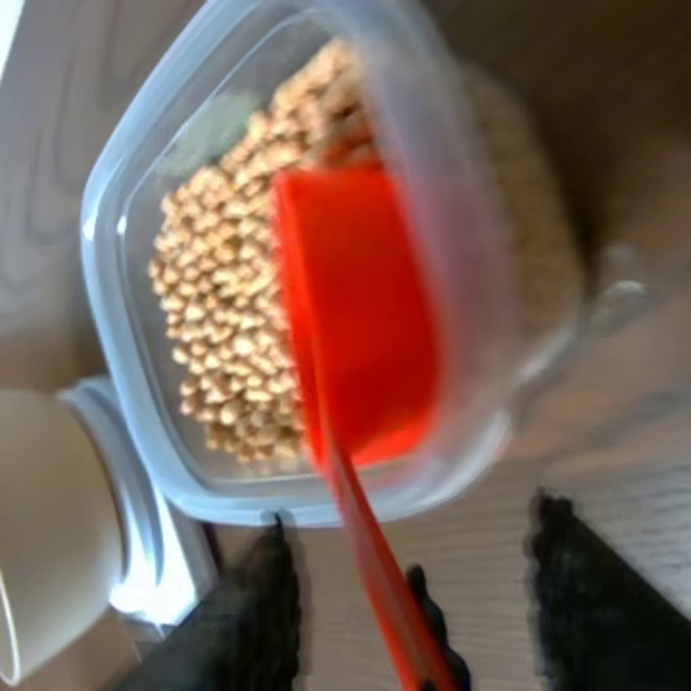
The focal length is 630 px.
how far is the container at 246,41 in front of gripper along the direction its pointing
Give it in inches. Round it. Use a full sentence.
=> The forward offset of the container at 246,41 from the gripper's fingertips along the approach axis is 3 in.
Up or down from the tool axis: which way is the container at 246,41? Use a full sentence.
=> In the tool frame, the vertical direction toward the container at 246,41 is up.
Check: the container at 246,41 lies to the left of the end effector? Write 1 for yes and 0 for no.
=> 1
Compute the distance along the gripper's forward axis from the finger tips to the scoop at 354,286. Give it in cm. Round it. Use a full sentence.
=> In the pointing direction, the distance still to close between the jaws and the scoop at 354,286 is 4 cm.
